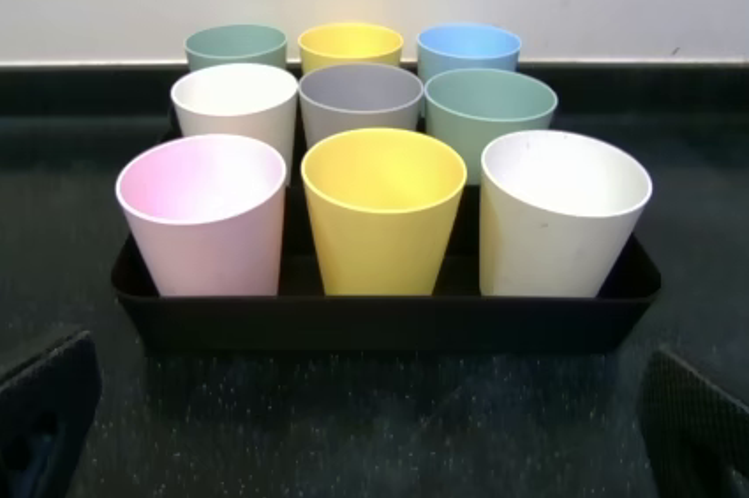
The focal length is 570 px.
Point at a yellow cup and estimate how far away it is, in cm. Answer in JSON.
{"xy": [383, 175], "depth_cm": 29.9}
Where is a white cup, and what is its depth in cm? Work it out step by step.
Position in the image: (564, 185)
Opposite edges: (563, 297), (567, 133)
Apparent size = √((567 - 563)² + (297 - 133)²) = 164 px
Physical size ≈ 8.1 cm
Distance from the camera = focal length × physical size / apparent size = 570 × 8.1 / 164 = 28.2 cm
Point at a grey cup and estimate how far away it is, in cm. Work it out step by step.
Position in the image: (356, 95)
Opposite edges: (302, 109), (424, 89)
Apparent size = √((424 - 302)² + (109 - 89)²) = 124 px
Physical size ≈ 7.5 cm
Distance from the camera = focal length × physical size / apparent size = 570 × 7.5 / 124 = 34.5 cm
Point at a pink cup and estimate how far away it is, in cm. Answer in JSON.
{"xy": [200, 187], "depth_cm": 29.4}
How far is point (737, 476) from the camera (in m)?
0.065
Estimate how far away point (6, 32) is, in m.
0.462
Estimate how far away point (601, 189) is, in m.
0.276
